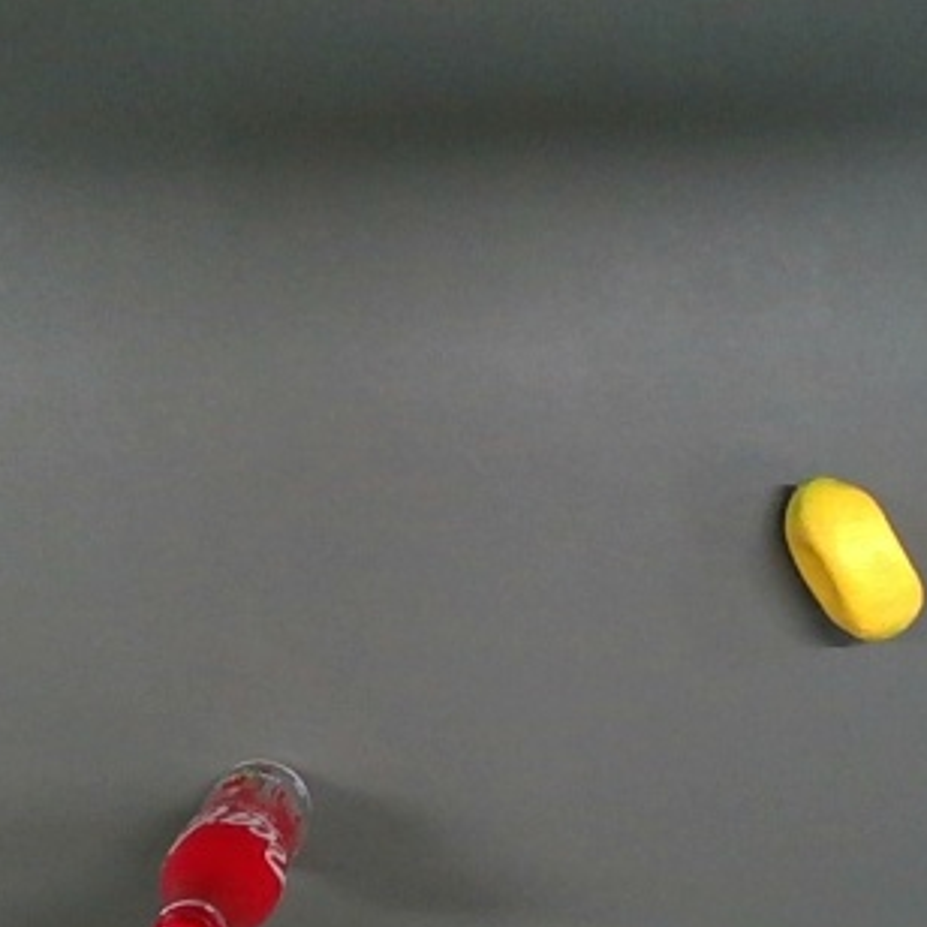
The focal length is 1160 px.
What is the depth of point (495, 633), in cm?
60.6
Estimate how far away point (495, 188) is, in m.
0.575
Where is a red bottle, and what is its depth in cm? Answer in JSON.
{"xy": [224, 874], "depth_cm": 48.2}
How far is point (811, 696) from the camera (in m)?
0.611
